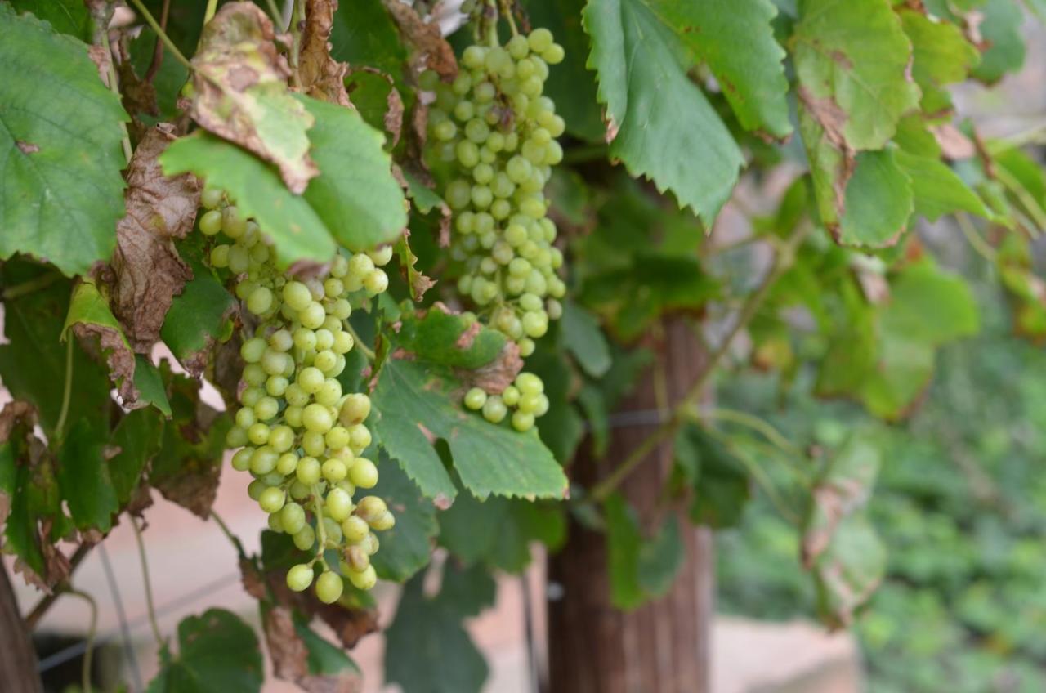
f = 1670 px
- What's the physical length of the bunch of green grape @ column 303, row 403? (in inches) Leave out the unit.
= 7.7
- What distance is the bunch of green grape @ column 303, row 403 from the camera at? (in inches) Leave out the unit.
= 30.8
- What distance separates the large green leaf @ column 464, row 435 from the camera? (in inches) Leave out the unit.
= 35.2
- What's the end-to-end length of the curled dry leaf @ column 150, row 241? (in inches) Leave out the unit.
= 4.2
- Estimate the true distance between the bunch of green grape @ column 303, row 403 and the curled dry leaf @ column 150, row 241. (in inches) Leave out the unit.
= 4.0
